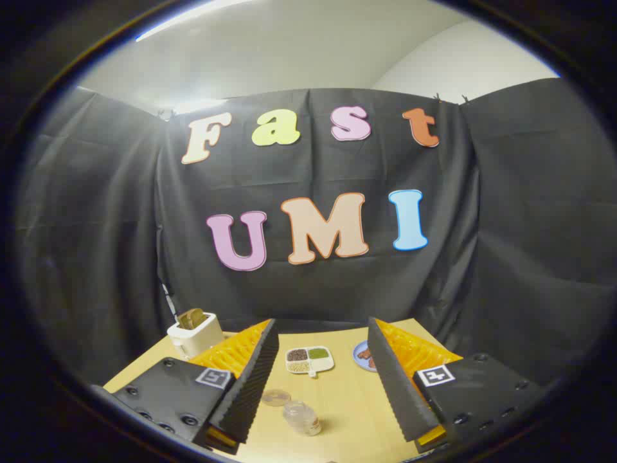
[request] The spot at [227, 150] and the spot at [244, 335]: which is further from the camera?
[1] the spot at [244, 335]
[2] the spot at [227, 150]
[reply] [2] the spot at [227, 150]
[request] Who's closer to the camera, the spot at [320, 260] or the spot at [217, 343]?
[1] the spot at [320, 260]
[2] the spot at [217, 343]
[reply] [2] the spot at [217, 343]
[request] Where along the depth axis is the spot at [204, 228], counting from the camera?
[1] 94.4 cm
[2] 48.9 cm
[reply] [1] 94.4 cm
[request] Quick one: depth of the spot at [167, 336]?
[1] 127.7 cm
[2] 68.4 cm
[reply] [2] 68.4 cm
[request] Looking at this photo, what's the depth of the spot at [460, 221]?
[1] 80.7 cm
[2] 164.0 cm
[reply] [1] 80.7 cm
